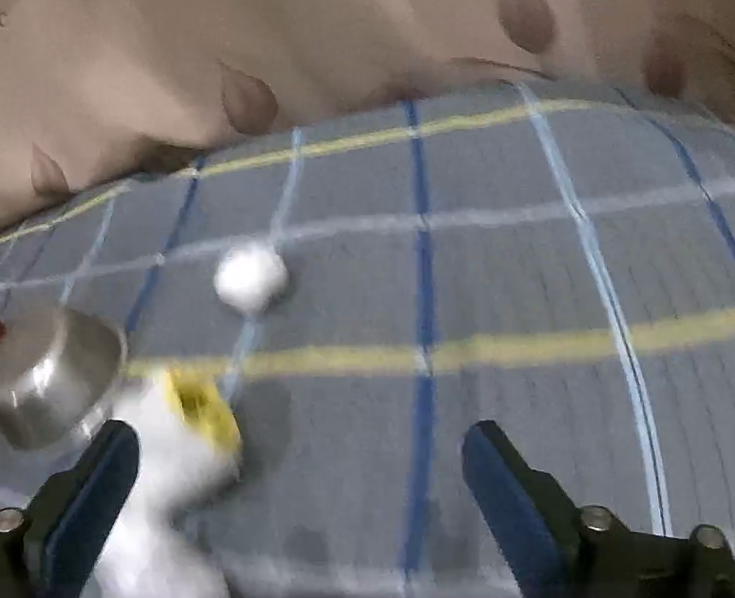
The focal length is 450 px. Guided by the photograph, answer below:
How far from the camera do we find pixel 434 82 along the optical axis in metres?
0.372

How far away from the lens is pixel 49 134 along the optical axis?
40.2 centimetres

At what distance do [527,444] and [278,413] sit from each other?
0.386 ft

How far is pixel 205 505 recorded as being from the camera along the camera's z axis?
18.3 centimetres

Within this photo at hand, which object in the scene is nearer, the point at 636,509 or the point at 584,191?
the point at 636,509

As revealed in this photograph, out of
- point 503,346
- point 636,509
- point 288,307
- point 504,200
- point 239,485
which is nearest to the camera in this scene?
point 636,509

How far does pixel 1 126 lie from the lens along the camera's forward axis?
38.2 centimetres

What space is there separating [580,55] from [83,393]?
0.494 m

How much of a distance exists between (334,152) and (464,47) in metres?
0.156

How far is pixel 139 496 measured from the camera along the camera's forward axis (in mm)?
162

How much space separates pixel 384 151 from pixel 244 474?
0.876ft

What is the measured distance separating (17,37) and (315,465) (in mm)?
511

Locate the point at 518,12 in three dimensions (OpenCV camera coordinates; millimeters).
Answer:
(144, -251, 330)

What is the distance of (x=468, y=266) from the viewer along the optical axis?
0.258 meters

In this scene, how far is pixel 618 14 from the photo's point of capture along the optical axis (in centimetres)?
31.6

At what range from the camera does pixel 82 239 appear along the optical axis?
0.395 metres

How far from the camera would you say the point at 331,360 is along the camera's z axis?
231 mm

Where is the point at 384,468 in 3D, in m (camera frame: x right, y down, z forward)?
(0.009, 0.072, 0.184)

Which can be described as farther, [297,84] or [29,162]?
[29,162]

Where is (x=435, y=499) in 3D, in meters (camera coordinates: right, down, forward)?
(0.029, 0.080, 0.169)

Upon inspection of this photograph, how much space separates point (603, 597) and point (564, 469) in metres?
0.123

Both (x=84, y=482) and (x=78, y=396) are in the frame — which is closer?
(x=84, y=482)

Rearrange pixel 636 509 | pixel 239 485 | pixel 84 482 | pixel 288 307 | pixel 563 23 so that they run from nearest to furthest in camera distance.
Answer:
pixel 84 482 → pixel 636 509 → pixel 239 485 → pixel 288 307 → pixel 563 23
